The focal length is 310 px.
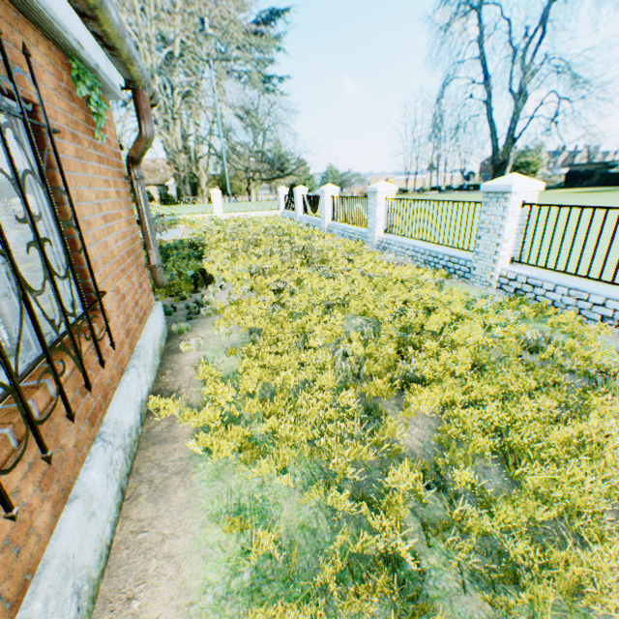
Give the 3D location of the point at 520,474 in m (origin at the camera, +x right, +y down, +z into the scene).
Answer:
(1.87, 1.46, 2.74)

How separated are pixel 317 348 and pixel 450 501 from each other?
284 cm

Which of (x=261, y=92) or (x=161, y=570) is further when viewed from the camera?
(x=261, y=92)

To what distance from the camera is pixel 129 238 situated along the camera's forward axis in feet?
15.4

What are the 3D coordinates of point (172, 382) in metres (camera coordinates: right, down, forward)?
(-1.87, 1.00, 4.23)

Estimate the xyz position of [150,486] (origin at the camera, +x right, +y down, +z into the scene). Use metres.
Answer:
(-1.41, 1.57, 2.74)

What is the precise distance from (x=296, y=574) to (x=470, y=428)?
2013mm

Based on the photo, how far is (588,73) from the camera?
160ft

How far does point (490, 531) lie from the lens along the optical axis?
7.36ft

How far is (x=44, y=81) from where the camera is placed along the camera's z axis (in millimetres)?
2625

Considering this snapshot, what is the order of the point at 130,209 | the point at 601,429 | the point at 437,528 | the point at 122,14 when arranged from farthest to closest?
the point at 122,14, the point at 130,209, the point at 601,429, the point at 437,528

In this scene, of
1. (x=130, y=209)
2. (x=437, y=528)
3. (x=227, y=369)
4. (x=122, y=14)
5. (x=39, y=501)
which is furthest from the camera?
(x=122, y=14)

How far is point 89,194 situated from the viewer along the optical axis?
3262 millimetres

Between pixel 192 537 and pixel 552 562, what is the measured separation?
8.21 feet

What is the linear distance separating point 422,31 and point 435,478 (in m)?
76.5

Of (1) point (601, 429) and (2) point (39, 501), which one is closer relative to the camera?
(2) point (39, 501)

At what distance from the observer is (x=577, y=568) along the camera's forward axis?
1.93 m

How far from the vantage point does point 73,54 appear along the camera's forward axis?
3.09 m

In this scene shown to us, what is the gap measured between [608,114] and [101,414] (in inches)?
2943

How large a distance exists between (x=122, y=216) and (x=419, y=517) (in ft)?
16.3

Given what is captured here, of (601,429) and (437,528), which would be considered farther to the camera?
(601,429)

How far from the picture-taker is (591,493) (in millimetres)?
2463

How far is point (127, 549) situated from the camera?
2.26 metres
